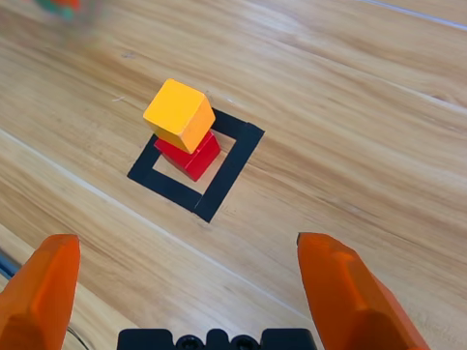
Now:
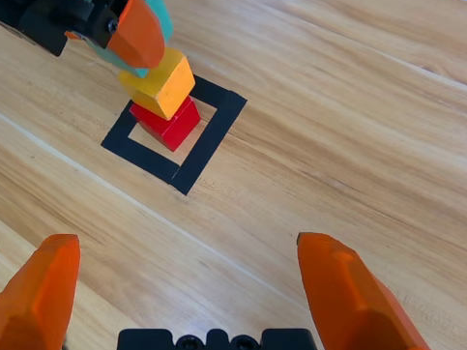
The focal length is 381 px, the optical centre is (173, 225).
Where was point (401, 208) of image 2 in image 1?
[418, 231]
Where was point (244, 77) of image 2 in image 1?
[261, 110]
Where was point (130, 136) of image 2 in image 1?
[154, 167]
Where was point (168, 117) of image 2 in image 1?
[191, 151]
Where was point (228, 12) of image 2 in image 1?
[244, 49]
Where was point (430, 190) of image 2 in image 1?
[446, 214]
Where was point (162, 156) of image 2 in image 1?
[185, 185]
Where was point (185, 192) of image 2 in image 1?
[208, 220]
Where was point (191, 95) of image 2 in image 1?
[212, 128]
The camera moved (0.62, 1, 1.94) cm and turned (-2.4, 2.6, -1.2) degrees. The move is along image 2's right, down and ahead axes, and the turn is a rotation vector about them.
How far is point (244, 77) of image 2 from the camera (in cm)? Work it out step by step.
Match in image 1: (261, 110)
Lens distortion: small
With the camera's turn undone = (261, 110) rotated by (2.4, -2.6, 1.2) degrees = (247, 95)
Parallax in y = 95 - 77 = 18 px
Pixels from centre = 95 - 225 = -130 px
Depth = (focal length * move down - pixels from centre * move ahead) / parallax = (381 * 1 - (-130) * 1.94) / 18 = (381 - (-252.2)) / 18 = 633.2 / 18 = 35.2 cm
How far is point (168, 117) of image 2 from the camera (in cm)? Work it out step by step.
Match in image 1: (191, 151)
Lens distortion: small
With the camera's turn undone = (191, 151) rotated by (2.4, -2.6, 1.2) degrees = (176, 135)
Parallax in y = 135 - 117 = 18 px
Pixels from centre = 135 - 225 = -90 px
Depth = (focal length * move down - pixels from centre * move ahead) / parallax = (381 * 1 - (-90) * 1.94) / 18 = (381 - (-174.6)) / 18 = 555.6 / 18 = 30.9 cm
